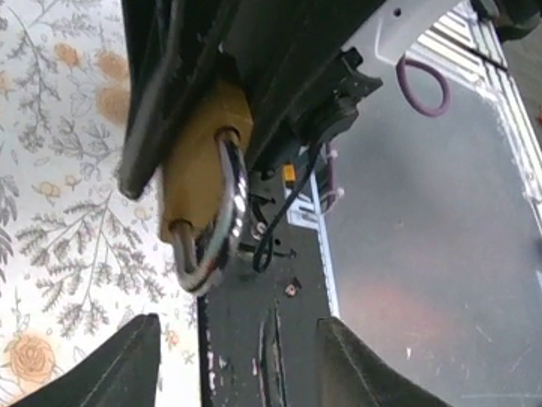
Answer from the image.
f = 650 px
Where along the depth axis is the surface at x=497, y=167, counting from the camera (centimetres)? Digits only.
85.4
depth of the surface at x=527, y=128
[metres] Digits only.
0.977
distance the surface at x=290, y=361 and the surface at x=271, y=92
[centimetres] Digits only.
36.2
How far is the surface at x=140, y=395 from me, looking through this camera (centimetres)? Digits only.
12.3
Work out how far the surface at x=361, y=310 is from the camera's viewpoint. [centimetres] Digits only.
55.5
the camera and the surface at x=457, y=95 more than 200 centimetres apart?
No
